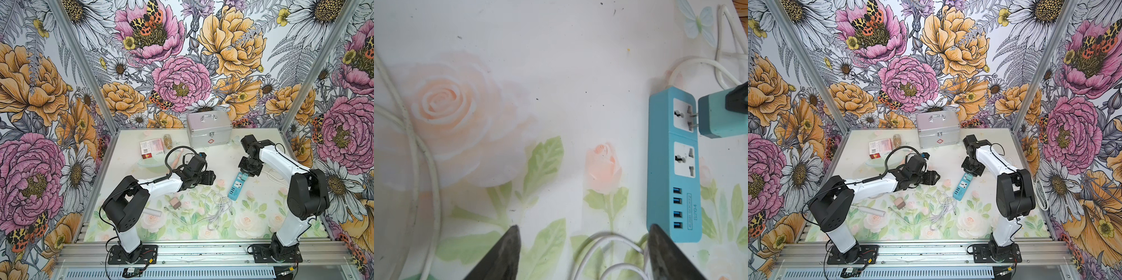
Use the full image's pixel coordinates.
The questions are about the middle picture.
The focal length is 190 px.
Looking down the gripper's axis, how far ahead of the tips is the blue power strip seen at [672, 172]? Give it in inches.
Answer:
Approx. 4in
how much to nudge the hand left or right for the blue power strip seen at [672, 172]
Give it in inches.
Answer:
4in to the right
